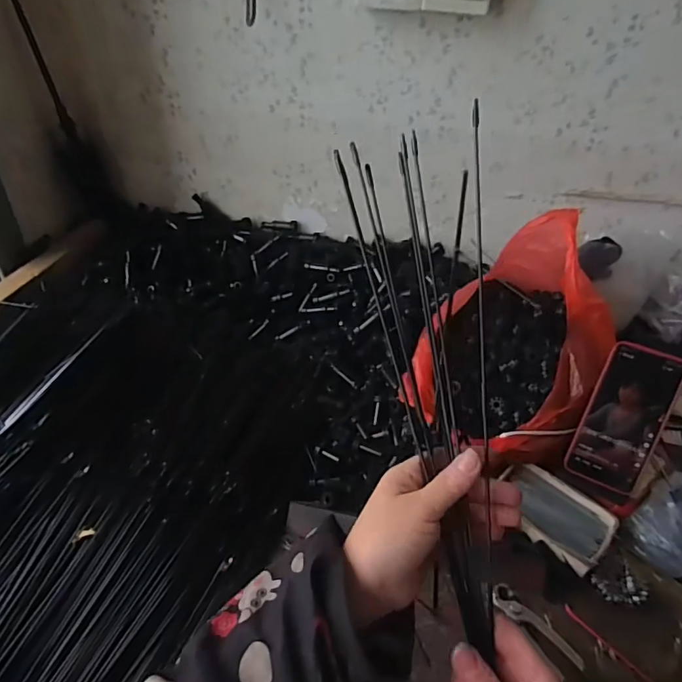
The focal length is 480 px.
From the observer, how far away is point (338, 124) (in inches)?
31.13

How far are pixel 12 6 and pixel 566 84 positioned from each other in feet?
2.650

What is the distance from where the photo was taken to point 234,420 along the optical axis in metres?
0.621

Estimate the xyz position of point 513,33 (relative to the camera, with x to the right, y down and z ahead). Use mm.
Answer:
(236, -421, 686)

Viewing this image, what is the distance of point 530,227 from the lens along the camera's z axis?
0.631 meters

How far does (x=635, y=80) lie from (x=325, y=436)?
65.1 centimetres

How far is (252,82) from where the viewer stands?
78.0cm

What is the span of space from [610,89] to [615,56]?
41 millimetres

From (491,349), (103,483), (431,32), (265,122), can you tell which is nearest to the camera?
(103,483)

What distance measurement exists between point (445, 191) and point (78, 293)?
60.6cm

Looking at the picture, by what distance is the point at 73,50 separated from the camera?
772 mm

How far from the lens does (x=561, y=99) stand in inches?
28.51

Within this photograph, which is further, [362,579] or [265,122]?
[265,122]

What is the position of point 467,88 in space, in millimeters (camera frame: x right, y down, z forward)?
(185, -371, 732)

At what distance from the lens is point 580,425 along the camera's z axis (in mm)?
572

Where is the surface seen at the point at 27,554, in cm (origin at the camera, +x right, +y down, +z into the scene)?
(-31.1, 21.3, 46.6)

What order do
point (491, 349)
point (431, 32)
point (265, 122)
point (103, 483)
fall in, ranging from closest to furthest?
point (103, 483) → point (491, 349) → point (431, 32) → point (265, 122)

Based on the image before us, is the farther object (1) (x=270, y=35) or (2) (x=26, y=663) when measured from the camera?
(1) (x=270, y=35)

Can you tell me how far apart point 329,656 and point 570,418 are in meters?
0.429

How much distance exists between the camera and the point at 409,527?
0.960ft

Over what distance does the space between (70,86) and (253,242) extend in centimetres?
37.6

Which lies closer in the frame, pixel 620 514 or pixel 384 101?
pixel 620 514

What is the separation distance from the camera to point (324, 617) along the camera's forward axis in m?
0.268
